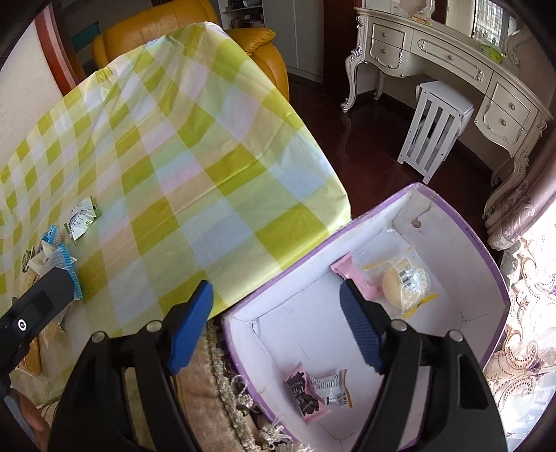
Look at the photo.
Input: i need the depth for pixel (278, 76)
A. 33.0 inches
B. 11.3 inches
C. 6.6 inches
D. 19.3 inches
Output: A
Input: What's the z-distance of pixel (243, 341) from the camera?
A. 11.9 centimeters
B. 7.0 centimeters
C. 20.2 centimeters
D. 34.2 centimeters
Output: C
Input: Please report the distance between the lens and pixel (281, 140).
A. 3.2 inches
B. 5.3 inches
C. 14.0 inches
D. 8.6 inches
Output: D
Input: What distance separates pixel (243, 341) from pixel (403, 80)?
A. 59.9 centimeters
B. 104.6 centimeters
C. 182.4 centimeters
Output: C
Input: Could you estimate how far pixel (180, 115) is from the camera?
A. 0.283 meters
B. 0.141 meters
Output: A
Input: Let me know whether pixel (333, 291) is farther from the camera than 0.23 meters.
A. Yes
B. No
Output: A
